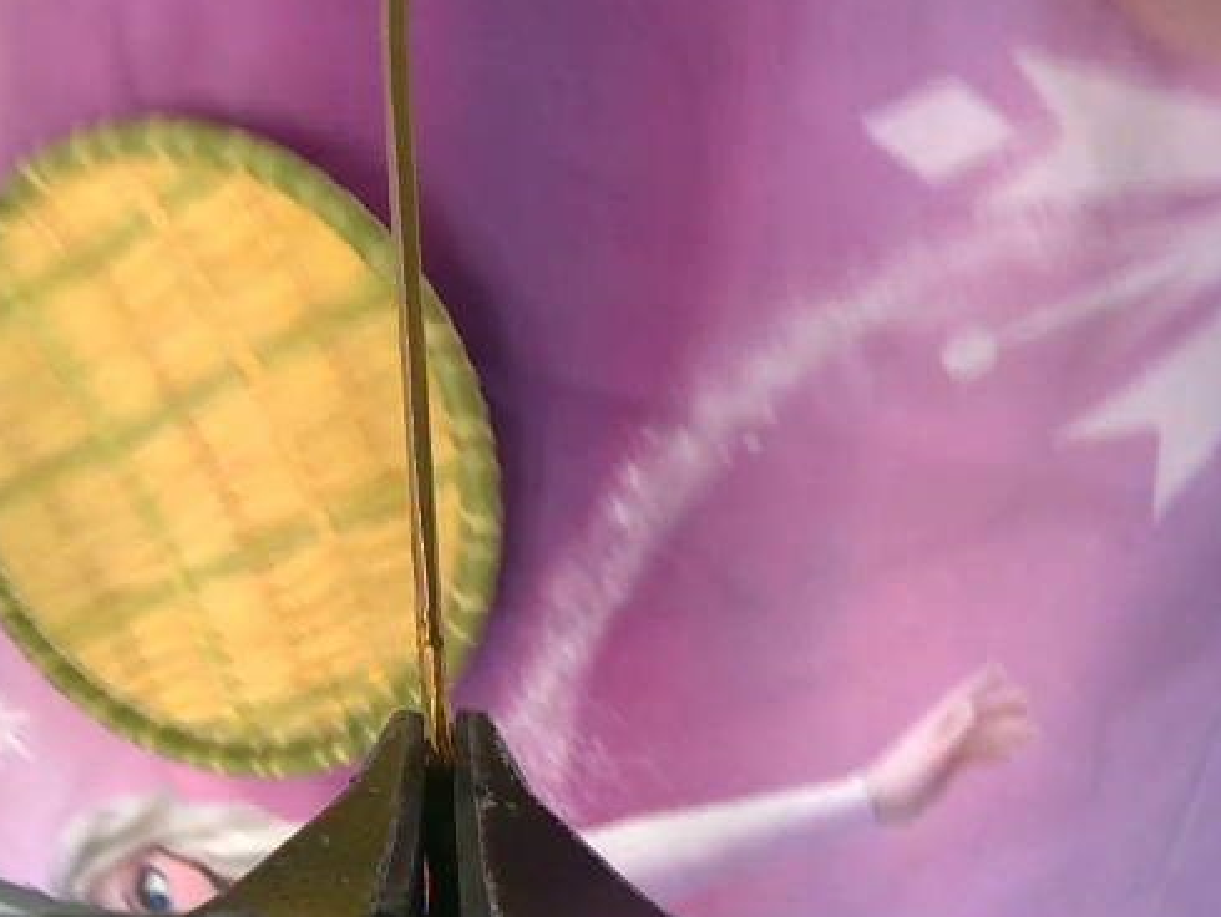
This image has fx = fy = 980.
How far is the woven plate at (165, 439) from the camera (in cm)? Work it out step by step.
Actual size ≈ 17.6 cm
Edge pixels: (150, 120), (181, 757)
Apparent size = √((181 − 150)² + (757 − 120)²) = 638 px
Depth = focal length × actual size / apparent size = 980 × 17.6 / 638 = 27.0 cm
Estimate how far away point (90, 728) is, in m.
0.33
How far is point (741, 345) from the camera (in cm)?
21.7
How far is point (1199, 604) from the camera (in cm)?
20.1
